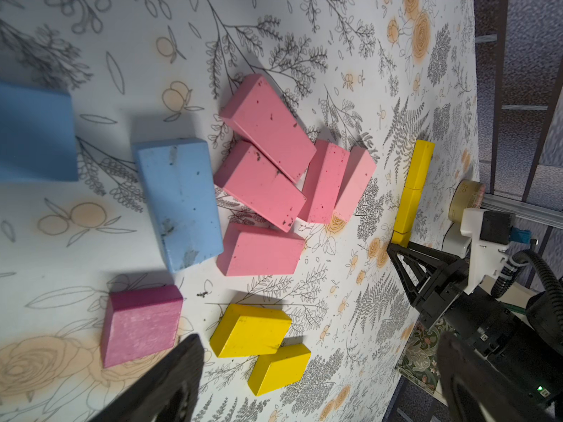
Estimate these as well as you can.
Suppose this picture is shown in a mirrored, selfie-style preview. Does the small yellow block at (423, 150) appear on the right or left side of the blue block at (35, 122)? left
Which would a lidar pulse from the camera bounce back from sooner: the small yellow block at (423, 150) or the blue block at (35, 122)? the blue block
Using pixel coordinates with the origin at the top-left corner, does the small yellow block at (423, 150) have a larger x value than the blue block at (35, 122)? yes
